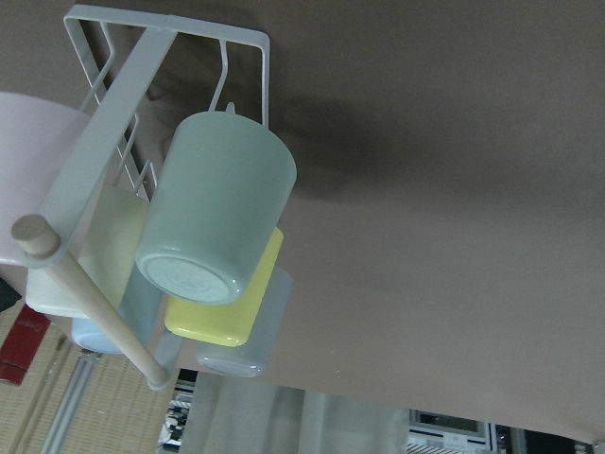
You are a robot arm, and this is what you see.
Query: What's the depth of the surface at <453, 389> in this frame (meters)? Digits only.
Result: 0.92
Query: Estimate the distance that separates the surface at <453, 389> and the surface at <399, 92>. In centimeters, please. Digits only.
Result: 79
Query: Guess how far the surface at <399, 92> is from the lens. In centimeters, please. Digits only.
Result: 29
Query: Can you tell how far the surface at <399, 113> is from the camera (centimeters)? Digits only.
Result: 31
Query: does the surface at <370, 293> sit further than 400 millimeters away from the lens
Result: yes
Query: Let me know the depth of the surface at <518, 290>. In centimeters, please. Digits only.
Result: 51
